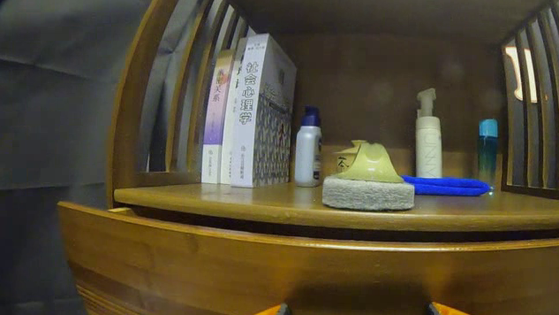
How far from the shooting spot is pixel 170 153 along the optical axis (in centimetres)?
36.8

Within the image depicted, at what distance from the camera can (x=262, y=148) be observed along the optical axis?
416mm

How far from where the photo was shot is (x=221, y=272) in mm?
152

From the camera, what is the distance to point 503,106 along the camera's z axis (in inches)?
17.50

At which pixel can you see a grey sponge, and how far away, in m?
[368, 193], 0.199 m

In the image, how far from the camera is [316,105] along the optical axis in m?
0.57

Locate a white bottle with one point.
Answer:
(307, 153)

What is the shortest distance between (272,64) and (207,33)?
0.12 m

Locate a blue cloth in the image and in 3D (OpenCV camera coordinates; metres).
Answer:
[447, 186], at (0.219, 0.041, 0.334)

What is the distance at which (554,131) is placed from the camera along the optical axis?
27.8 centimetres

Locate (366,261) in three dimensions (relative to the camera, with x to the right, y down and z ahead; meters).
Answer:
(0.041, 0.059, 0.130)

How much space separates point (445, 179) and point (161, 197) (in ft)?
1.15

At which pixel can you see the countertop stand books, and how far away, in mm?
[250, 114], 386 mm

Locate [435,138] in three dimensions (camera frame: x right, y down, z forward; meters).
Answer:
(0.248, -0.040, 0.417)

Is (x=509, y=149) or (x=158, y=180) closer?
(x=158, y=180)

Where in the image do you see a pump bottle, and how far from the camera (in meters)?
[429, 137], 0.420 meters

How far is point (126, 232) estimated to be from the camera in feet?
0.58

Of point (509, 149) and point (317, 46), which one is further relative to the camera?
point (317, 46)

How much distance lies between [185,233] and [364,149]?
15.3cm

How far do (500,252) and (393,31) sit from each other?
55.8 cm

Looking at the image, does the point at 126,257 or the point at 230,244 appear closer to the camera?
the point at 230,244

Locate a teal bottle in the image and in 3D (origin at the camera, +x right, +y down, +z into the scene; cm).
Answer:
(487, 147), at (32.9, -2.8, 38.0)

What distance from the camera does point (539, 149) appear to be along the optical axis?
12.21 inches
